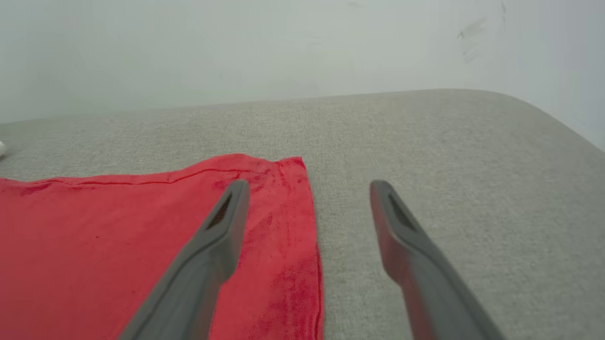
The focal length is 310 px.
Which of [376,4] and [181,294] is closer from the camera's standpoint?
[181,294]

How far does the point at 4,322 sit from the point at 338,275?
0.176 m

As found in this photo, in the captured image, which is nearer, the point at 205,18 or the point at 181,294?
the point at 181,294

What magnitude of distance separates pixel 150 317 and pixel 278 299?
0.328ft

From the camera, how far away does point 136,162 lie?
268 mm

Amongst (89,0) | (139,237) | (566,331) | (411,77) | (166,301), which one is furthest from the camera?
(411,77)

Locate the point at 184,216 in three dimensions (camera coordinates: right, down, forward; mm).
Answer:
(-78, 31, 204)

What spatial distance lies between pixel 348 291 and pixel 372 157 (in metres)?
0.129

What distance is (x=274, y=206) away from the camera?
0.204 metres

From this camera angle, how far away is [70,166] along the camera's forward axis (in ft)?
0.885

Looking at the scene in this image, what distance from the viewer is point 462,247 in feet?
0.585

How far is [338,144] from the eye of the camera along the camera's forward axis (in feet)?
0.919

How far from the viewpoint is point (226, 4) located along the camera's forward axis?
1.553 ft

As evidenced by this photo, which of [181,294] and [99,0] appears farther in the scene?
[99,0]

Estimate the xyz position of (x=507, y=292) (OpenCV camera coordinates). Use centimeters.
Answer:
(10.7, 6.4, 15.6)

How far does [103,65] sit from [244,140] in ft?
1.281

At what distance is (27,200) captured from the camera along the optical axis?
8.89 inches

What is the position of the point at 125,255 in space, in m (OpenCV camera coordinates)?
(-0.106, 0.052, 0.182)

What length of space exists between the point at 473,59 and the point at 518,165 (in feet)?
1.267

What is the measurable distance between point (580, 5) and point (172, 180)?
2.284ft

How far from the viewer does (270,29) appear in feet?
1.637

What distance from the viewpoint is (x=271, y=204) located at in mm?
205

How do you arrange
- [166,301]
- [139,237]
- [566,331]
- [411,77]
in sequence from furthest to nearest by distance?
[411,77], [139,237], [566,331], [166,301]
